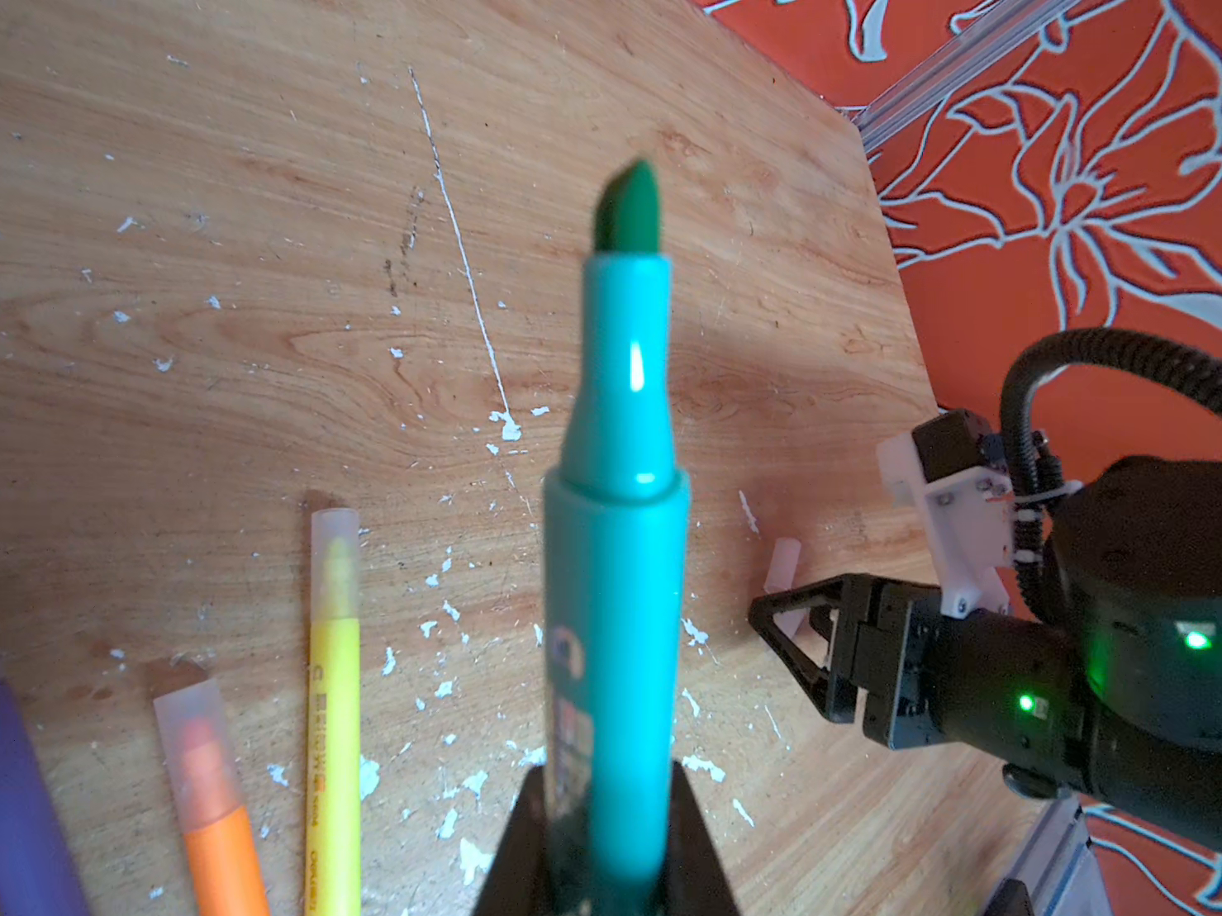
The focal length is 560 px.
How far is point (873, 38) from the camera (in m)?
0.592
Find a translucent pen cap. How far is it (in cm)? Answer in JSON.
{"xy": [190, 714], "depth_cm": 15.8}
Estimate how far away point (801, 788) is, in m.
0.323
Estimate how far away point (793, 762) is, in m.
0.324
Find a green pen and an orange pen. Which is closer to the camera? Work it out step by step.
Green pen: at (615, 483), depth ~ 5.4 cm
Orange pen: at (224, 861), depth ~ 15.3 cm
Compare the depths: 5.4 < 15.3
Closer: green pen
